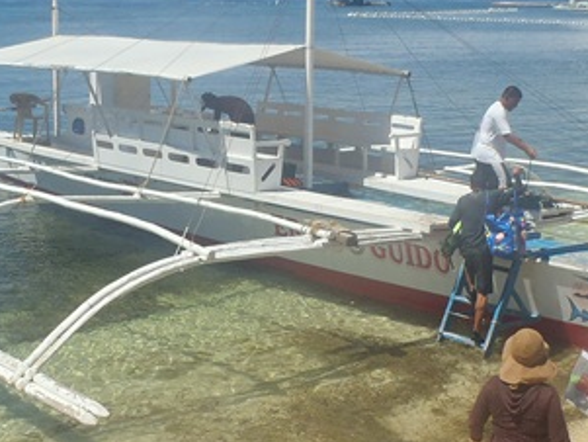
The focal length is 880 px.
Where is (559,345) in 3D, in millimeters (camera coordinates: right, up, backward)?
(3318, -1550, -10850)

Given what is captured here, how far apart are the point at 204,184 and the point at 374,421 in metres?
5.97

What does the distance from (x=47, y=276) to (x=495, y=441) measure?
34.8 ft

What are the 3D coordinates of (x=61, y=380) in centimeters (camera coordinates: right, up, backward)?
(-267, -184, -1027)

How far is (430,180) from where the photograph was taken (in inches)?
578

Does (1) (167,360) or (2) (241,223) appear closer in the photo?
(1) (167,360)

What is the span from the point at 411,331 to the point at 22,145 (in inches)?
367

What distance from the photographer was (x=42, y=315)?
12619mm

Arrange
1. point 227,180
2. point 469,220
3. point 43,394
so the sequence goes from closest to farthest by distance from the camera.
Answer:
point 43,394
point 469,220
point 227,180

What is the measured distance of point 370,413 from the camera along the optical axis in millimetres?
9098

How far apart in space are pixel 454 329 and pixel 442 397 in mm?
1958

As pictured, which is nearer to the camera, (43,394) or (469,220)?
(43,394)

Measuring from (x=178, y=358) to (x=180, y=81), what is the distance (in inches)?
166

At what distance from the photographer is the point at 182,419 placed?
360 inches

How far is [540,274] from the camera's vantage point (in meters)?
10.6

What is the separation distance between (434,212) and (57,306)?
6070mm

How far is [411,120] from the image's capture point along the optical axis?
49.8ft

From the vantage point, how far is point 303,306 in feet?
41.4

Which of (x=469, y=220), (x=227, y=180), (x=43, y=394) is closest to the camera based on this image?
(x=43, y=394)

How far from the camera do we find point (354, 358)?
34.7 feet

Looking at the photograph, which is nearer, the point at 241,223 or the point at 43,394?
the point at 43,394

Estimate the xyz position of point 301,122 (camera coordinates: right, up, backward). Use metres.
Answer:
(0.15, 1.71, -15.46)

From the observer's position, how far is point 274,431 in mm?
8804
